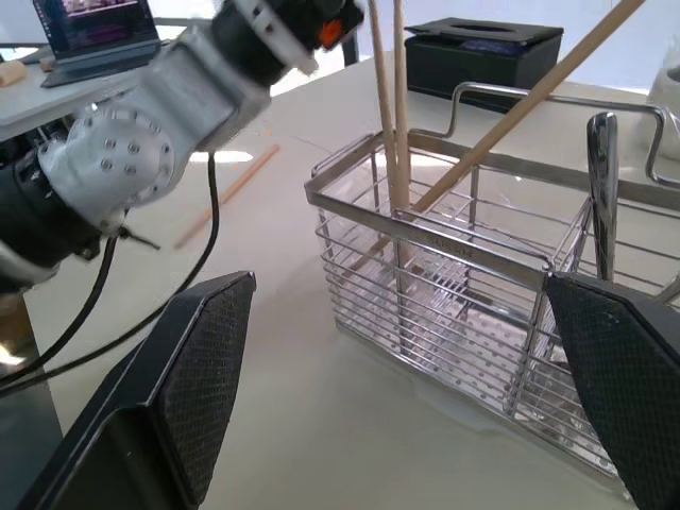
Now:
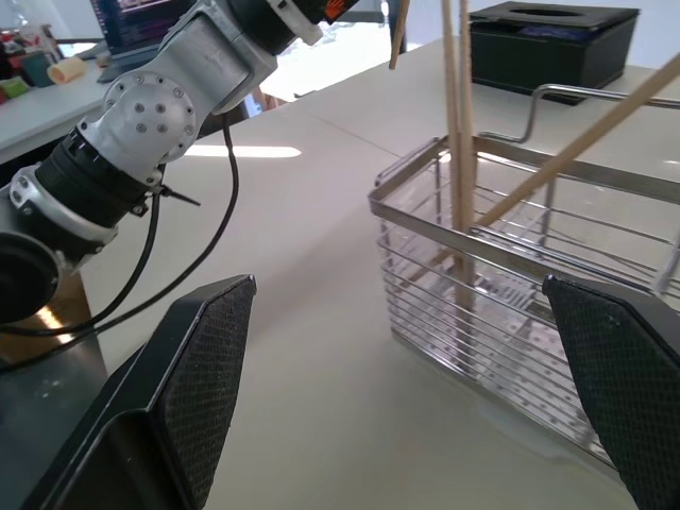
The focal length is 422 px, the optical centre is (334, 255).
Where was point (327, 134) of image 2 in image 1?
[278, 139]
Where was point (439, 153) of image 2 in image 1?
[374, 148]
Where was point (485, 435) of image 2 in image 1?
[423, 414]
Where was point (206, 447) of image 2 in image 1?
on the gripper
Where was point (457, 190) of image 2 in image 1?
[391, 183]
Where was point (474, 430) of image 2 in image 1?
[413, 410]
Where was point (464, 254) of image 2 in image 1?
[392, 236]
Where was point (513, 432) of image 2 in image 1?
[449, 410]
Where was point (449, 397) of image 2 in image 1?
[391, 381]
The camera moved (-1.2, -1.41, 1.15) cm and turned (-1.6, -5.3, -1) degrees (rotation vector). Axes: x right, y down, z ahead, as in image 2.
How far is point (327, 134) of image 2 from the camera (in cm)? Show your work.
Match in image 1: (278, 139)
Lens distortion: small
Without the rotation = (278, 139) rotated by (1.6, 5.3, 1) degrees = (319, 127)
Parallax in x = 319 - 327 = -8 px, too small to triangulate
Depth ≈ 63.3 cm
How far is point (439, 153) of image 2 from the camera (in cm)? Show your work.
Match in image 1: (374, 148)
Lens distortion: small
Without the rotation = (374, 148) rotated by (1.6, 5.3, 1) degrees = (416, 135)
Parallax in x = 416 - 439 = -23 px
Pixels from centre = 416 - 334 = 82 px
Depth = (focal length × move right - pixels from centre × move ahead) / parallax = (422 × (-1.2) - 82 × 1.15) / (-23) = (-506.4 - 94.3) / (-23) = -600.7 / (-23) = 26.1 cm
